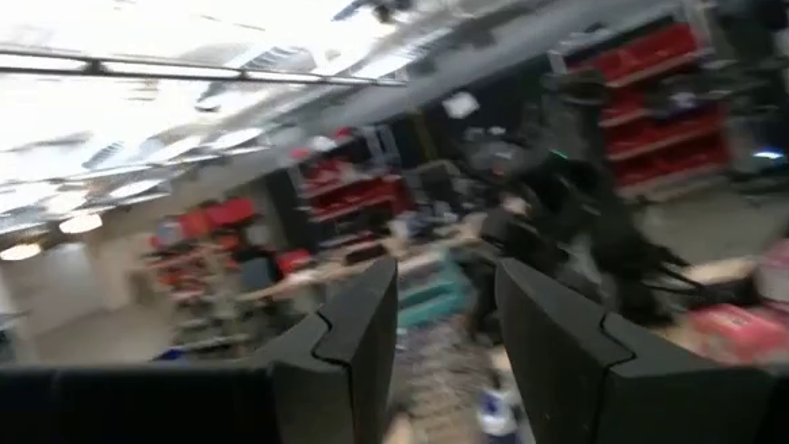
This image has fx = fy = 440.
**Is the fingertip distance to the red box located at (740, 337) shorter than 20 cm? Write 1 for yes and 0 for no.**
0

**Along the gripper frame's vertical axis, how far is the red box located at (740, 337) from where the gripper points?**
down 17.9 cm

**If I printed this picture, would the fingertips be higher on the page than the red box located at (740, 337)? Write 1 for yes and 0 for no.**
1

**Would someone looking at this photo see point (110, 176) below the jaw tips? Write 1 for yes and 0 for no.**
0

